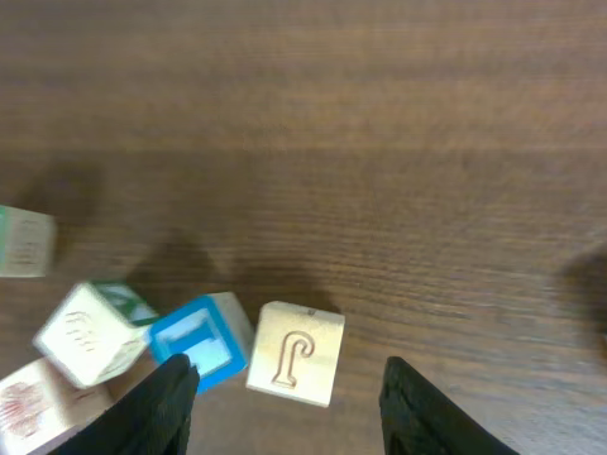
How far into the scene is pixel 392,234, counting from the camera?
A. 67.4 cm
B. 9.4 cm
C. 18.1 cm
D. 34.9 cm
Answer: C.
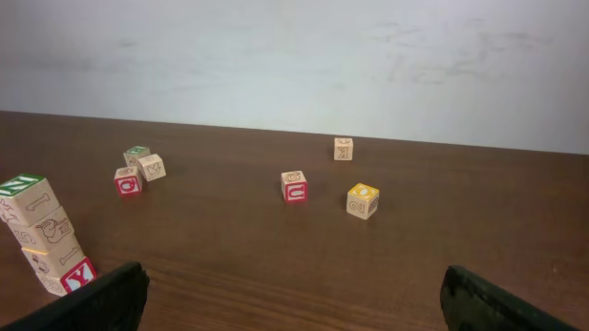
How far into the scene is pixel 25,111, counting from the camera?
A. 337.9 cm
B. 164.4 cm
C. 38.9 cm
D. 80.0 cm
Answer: D.
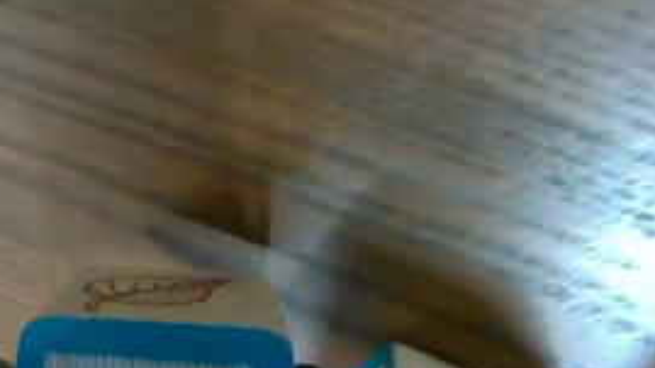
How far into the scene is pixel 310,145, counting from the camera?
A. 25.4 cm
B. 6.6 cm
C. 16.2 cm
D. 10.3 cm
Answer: D.
